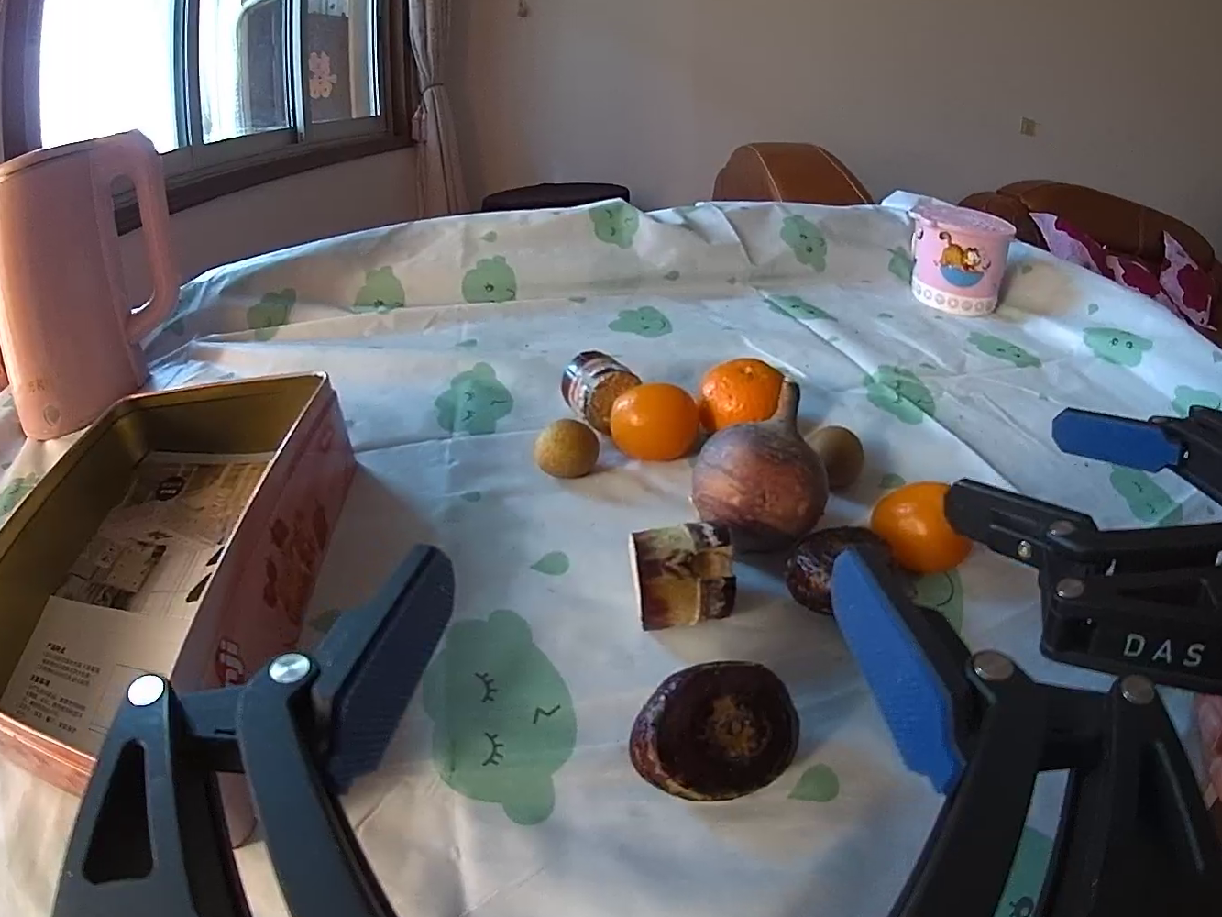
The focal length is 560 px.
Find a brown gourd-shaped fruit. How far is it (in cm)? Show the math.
Location: (756, 477)
Edges: (730, 426), (808, 530)
Apparent span = √((808 − 730)² + (530 − 426)²) = 130 px
Real span ≈ 4.5 cm
Depth = focal length × real span ÷ apparent span = 560 × 4.5 ÷ 130 = 19.4 cm
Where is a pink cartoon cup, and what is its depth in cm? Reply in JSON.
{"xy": [960, 248], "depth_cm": 41.0}
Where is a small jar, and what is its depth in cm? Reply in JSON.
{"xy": [593, 377], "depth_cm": 26.1}
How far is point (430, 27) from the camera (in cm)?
180.3
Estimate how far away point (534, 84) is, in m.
2.245
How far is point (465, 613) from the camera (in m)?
0.170
